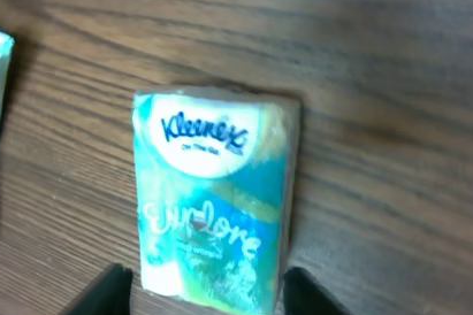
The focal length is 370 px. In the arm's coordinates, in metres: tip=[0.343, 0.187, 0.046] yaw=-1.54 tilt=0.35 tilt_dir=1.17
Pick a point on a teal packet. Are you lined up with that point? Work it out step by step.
Teal packet: at (214, 133)
Going straight down, the gripper lands at: (239, 241)
Offset right in the image ≈ -0.008 m
Offset up in the image ≈ 0.033 m
Image right, in the arm's axes = (cos(yaw), sin(yaw)) = (cos(-1.54), sin(-1.54)) = (0.031, -1.000)
Image up, in the arm's axes = (-sin(yaw), cos(yaw)) = (1.000, 0.031)
Move = offset right * image right + offset up * image up = -0.008 * (0.031, -1.000) + 0.033 * (1.000, 0.031) = (0.033, 0.009) m
New position = tip + move = (0.343, 0.187) + (0.033, 0.009) = (0.376, 0.196) m
Distance to move = sqrt(0.033^2 + 0.009^2) = 0.034 m
Lined up (within 0.02 m)? 0.034 >= 0.02, so no
